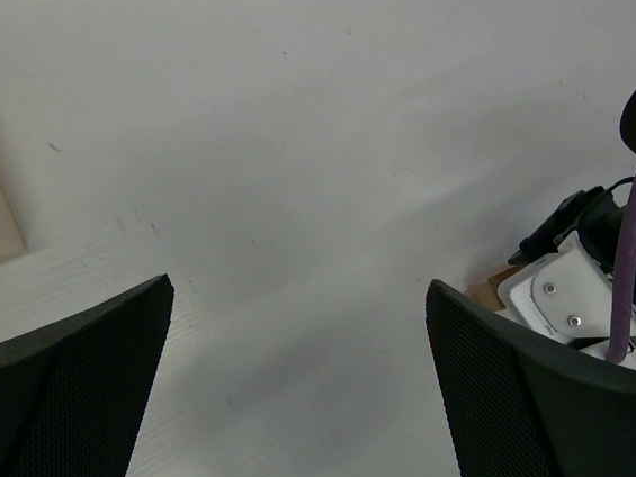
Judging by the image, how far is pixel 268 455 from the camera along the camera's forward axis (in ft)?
1.17

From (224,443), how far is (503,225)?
0.35 meters

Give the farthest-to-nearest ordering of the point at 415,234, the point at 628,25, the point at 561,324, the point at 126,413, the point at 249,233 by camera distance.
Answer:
the point at 628,25 → the point at 415,234 → the point at 249,233 → the point at 561,324 → the point at 126,413

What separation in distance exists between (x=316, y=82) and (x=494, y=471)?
0.42 m

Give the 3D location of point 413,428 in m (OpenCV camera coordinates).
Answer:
(0.085, 0.169, 0.393)

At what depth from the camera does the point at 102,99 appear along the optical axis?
392 mm

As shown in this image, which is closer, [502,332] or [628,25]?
[502,332]

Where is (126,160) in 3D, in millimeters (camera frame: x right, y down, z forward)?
(-169, -69, 385)

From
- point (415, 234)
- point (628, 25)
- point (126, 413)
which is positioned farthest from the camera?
point (628, 25)

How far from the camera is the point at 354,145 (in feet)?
1.47

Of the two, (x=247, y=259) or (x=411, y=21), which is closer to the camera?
(x=247, y=259)

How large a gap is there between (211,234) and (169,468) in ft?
0.62

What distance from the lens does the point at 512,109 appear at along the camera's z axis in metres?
0.51

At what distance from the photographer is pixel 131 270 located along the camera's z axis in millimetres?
364

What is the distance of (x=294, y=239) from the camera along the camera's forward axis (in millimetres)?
407

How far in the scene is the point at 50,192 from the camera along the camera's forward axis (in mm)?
363

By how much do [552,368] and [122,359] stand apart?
9.7 centimetres

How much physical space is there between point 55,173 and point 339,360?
0.29 metres

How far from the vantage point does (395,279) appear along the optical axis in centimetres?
42.3

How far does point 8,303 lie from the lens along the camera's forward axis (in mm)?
336

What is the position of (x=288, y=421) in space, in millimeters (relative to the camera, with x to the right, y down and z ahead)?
(-24, 152, 368)

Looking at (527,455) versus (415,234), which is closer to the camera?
(527,455)

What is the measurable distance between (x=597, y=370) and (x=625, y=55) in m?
0.68
